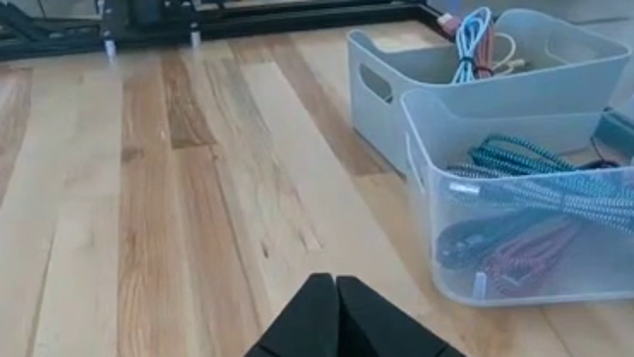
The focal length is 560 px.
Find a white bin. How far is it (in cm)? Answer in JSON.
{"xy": [557, 76], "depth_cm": 40.1}
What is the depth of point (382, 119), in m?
0.440
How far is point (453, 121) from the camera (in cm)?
38.8
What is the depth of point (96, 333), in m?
0.308
